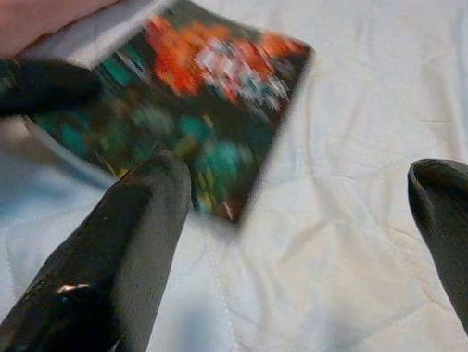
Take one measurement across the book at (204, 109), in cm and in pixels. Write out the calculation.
Real size ≈ 14.5 cm
Opposite edges: (99, 63), (273, 140)
Apparent size = √((273 − 99)² + (140 − 63)²) = 190 px
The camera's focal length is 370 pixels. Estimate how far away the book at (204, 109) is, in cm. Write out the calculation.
Depth = focal length × real size / apparent size = 370 × 14.5 / 190 = 28.2 cm
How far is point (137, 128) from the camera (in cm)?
25.3
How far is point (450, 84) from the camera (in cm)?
35.2
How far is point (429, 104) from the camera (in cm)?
32.9
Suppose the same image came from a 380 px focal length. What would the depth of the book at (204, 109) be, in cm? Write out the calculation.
Depth = focal length × real size / apparent size = 380 × 14.5 / 190 = 29.0 cm
